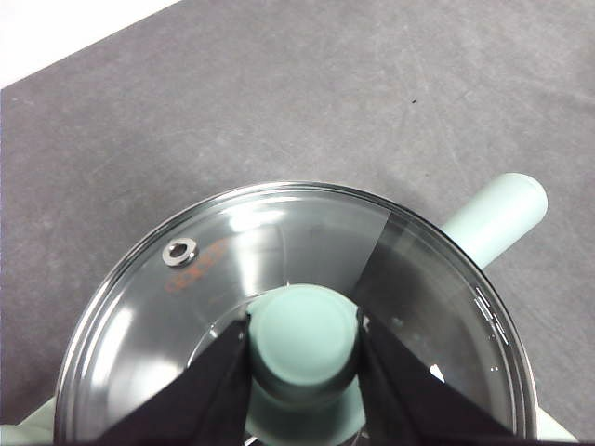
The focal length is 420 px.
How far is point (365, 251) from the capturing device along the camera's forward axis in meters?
0.182

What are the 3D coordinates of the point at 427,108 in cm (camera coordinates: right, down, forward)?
(12.0, -11.3, 41.3)

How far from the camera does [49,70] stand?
42.1 cm

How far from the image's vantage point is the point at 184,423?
0.072m

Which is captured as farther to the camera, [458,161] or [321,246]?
[458,161]

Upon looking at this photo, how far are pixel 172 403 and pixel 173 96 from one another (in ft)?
1.249

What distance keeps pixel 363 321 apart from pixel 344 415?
0.027 m

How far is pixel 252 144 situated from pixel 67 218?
16.3 cm

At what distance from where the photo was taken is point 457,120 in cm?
40.6

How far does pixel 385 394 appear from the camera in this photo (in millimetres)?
88

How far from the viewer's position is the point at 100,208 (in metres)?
0.342

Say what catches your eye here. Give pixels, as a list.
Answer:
- glass lid [279, 279]

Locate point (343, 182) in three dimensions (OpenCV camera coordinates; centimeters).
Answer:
(3.4, -3.5, 36.4)

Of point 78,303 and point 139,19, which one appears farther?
point 139,19

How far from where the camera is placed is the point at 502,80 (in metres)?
0.437

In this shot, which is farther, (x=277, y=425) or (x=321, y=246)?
(x=321, y=246)

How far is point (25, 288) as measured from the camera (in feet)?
1.007

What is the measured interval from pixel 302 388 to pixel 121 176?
311mm
